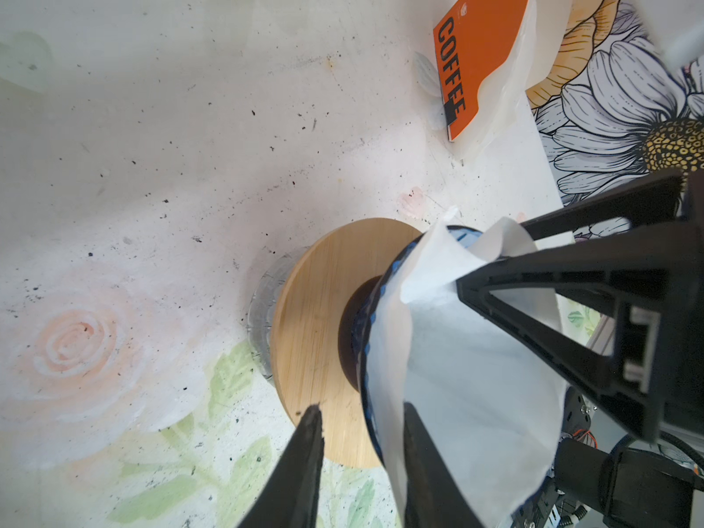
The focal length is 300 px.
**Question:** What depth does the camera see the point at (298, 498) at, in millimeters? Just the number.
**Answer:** 64

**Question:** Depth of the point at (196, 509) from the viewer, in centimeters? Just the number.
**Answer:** 21.0

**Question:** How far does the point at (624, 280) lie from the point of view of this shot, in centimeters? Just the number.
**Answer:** 8.6

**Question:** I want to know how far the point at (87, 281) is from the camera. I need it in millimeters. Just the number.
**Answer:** 187

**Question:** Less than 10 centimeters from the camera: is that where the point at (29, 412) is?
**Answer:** no

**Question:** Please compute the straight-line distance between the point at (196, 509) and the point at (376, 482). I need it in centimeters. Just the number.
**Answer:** 14.7

